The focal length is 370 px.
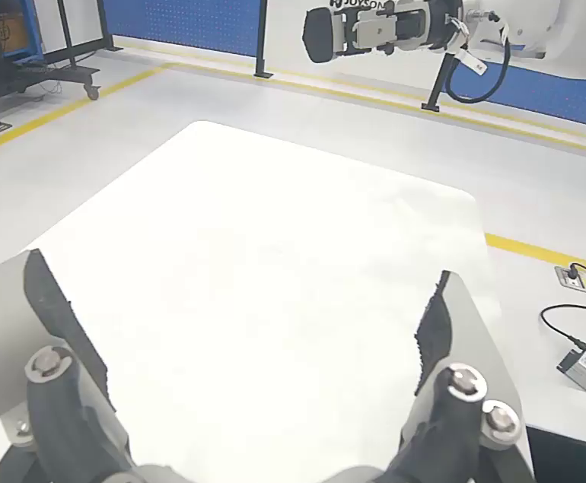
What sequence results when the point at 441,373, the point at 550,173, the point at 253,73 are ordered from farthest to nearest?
the point at 253,73 → the point at 550,173 → the point at 441,373

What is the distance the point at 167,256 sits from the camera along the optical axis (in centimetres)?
45.3

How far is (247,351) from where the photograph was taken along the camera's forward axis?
14.37 inches

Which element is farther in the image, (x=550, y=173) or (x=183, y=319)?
(x=550, y=173)

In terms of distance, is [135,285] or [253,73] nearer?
[135,285]

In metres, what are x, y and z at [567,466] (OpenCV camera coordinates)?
(0.466, 0.379, 0.603)

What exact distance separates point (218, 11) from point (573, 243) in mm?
2953

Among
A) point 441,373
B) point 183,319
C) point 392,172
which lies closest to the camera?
point 441,373

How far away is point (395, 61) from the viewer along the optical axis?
2.858 metres

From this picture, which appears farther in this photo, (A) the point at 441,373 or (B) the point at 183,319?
(B) the point at 183,319

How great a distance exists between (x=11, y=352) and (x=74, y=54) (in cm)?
370.7

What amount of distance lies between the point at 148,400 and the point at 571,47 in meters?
0.592

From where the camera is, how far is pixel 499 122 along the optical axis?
294.0cm

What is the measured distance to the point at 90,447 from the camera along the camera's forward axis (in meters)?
0.062

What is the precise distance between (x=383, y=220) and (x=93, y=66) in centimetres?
327.6

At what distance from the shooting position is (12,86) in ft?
6.761

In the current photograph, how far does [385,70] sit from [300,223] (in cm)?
277.9

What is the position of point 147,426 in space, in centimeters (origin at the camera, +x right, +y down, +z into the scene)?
(-12.1, 15.5, 28.5)

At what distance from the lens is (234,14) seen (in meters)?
2.945

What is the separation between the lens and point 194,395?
31.5 cm

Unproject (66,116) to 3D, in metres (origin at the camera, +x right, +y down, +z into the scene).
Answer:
(-1.398, -0.778, 2.144)

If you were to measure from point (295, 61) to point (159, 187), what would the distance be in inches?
112.51

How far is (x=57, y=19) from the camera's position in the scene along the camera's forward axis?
2.736 m
